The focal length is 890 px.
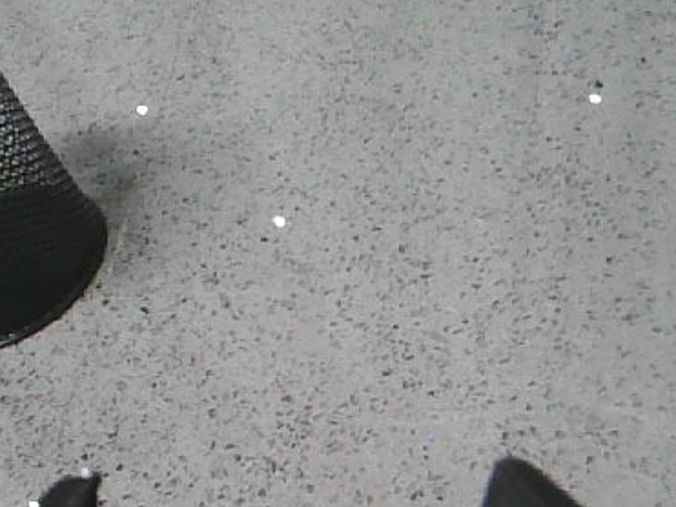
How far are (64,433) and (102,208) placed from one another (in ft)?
0.340

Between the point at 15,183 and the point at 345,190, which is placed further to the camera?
the point at 345,190

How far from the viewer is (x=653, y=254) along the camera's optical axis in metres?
0.279

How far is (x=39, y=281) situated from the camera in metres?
0.317

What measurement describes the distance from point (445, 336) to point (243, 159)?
0.123m

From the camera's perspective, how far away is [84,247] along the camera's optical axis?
1.085ft

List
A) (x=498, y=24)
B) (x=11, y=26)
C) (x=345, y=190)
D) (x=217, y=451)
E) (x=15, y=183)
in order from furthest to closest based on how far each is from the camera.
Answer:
(x=11, y=26) > (x=498, y=24) > (x=345, y=190) > (x=15, y=183) > (x=217, y=451)

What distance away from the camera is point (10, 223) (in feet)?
0.994

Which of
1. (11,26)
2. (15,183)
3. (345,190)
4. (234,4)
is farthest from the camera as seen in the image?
(11,26)

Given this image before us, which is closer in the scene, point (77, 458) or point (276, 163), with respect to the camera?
point (77, 458)

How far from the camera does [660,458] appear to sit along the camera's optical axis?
0.775 feet

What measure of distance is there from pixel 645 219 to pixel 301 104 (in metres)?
0.146

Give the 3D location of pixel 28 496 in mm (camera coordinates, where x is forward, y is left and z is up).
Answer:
(273, 97, -76)

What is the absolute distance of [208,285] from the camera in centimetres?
31.4

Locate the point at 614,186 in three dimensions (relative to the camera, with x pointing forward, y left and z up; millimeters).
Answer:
(300, -90, 22)

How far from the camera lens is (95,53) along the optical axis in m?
0.431

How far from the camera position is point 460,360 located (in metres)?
0.269

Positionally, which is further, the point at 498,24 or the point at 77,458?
the point at 498,24

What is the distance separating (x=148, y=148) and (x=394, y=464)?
0.187 m

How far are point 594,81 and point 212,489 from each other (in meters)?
0.201

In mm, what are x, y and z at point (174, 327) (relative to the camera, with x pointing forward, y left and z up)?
(305, 57, -26)

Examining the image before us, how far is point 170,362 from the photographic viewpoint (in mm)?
296

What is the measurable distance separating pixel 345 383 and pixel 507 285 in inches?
2.36
